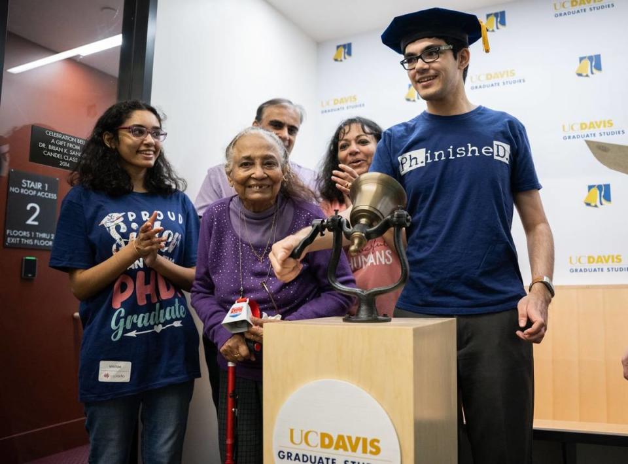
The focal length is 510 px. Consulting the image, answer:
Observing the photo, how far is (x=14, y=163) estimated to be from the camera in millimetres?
2385

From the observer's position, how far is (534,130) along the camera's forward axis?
3.82 metres

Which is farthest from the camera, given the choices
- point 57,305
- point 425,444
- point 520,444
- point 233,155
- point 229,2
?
point 229,2

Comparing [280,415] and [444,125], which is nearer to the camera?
[280,415]

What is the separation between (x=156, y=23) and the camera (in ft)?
9.11

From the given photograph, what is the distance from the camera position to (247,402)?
4.94 ft

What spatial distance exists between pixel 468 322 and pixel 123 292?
3.92 feet

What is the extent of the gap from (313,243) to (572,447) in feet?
7.85

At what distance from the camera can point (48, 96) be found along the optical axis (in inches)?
102

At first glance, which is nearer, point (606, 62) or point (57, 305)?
point (57, 305)

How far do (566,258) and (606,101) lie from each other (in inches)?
45.0

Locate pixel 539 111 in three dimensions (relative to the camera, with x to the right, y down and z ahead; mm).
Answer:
(1691, -903, 3816)

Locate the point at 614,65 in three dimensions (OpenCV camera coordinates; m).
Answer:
(2.12, -1.17, 3.59)

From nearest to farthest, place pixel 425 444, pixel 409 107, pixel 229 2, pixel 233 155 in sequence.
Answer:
pixel 425 444, pixel 233 155, pixel 229 2, pixel 409 107

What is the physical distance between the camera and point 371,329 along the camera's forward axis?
97cm

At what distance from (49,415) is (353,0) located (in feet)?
11.8

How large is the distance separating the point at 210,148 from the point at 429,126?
194 centimetres

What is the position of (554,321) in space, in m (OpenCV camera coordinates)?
(1.46, 0.54, 3.09)

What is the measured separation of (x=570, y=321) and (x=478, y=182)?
208cm

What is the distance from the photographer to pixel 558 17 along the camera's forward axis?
381cm

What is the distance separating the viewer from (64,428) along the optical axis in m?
2.82

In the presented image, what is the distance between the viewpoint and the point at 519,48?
3.93 m

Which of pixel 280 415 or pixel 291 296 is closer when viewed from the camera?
pixel 280 415
